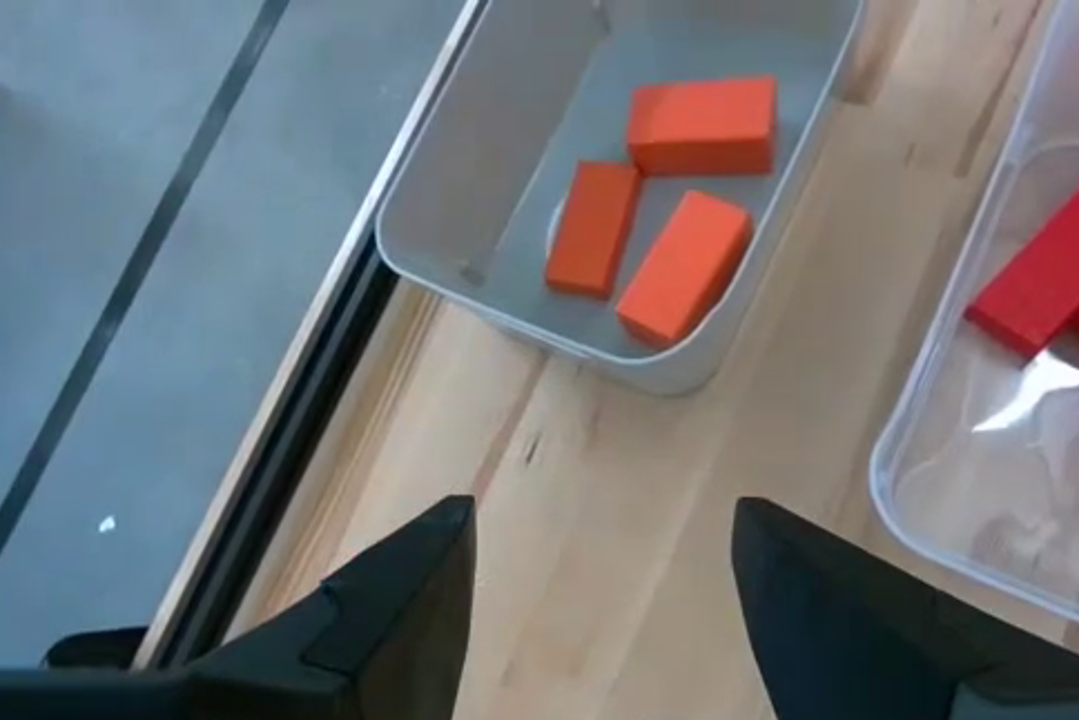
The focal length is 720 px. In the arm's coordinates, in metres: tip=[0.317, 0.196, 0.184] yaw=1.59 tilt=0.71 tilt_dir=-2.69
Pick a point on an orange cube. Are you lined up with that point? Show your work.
Orange cube: at (692, 259)
Where the gripper would land if lowered vertically: (747, 585)
Gap right in the picture ~ -0.009 m
Gap up in the picture ~ 0.127 m
Picture right, in the arm's axes = (cos(yaw), sin(yaw)) = (cos(1.59), sin(1.59)) = (-0.019, 1.000)
Picture up, in the arm's axes = (-sin(yaw), cos(yaw)) = (-1.000, -0.019)
Move = gap right * picture right + gap up * picture up = -0.009 * (-0.019, 1.000) + 0.127 * (-1.000, -0.019) = (-0.127, -0.011) m
Target = tip + move = (0.317, 0.196) + (-0.127, -0.011) = (0.190, 0.185) m
Length of the move = sqrt((-0.127)**2 + (-0.011)**2) = 0.127 m
Lined up (within 0.02 m)? 0.127 >= 0.02, so no
